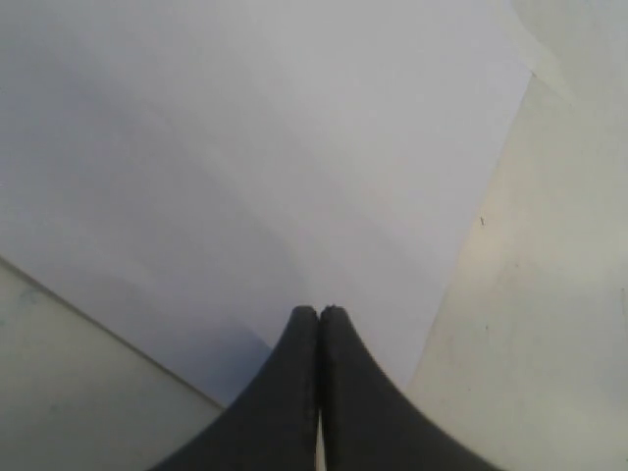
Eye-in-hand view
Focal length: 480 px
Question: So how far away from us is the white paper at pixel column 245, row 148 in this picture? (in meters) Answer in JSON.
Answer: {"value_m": 0.154}

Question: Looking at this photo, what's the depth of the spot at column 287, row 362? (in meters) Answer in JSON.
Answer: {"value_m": 0.088}

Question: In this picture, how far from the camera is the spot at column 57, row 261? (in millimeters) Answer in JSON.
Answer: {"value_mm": 118}

